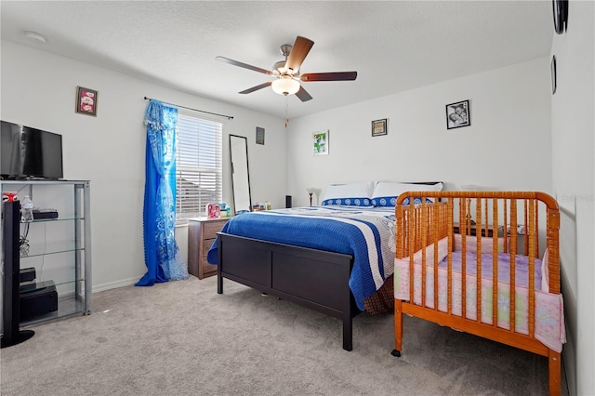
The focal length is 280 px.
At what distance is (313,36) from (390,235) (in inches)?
71.8

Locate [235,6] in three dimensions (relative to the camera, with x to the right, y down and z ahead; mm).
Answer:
(-453, -1408, 2086)

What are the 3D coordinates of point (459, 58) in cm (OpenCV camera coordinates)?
(167, -144, 292)

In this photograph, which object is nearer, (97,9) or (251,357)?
(251,357)

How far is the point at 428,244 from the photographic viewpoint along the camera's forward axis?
2066mm

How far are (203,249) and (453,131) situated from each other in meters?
3.42

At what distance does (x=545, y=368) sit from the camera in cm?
161

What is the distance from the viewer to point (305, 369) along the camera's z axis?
5.44ft

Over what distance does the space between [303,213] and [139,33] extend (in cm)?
212

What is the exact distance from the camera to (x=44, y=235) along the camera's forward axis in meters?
2.71

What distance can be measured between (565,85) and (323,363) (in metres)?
2.23

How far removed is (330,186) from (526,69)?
2.66 meters

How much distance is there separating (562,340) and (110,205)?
3.84 m

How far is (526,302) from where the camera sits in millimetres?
1396

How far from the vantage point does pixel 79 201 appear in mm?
2643

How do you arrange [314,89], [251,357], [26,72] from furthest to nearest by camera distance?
[314,89] → [26,72] → [251,357]

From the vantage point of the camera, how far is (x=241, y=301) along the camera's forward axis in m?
2.70

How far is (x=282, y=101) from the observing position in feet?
14.1

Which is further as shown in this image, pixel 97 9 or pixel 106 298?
pixel 106 298

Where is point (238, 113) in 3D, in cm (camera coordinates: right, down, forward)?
(-94, -134, 452)

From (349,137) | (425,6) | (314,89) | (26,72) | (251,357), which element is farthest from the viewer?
(349,137)

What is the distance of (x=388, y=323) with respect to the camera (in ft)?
7.28

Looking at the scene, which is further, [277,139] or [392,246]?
[277,139]
